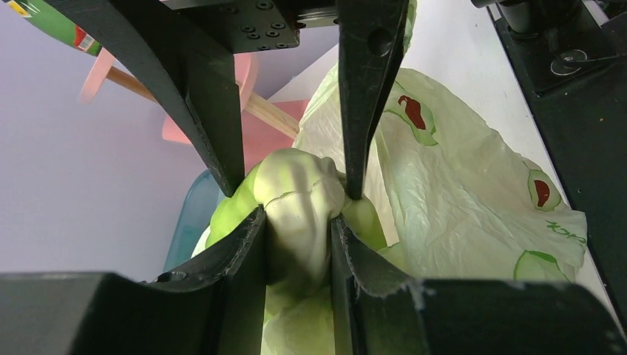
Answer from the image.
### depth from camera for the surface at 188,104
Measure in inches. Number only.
5.2

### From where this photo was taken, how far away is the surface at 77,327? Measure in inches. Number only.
1.2

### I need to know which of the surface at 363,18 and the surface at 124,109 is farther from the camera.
surface at 124,109

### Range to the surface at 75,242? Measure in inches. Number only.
24.2

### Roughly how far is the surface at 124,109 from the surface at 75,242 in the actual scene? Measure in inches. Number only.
12.7

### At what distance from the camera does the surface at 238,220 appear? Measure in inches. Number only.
6.0

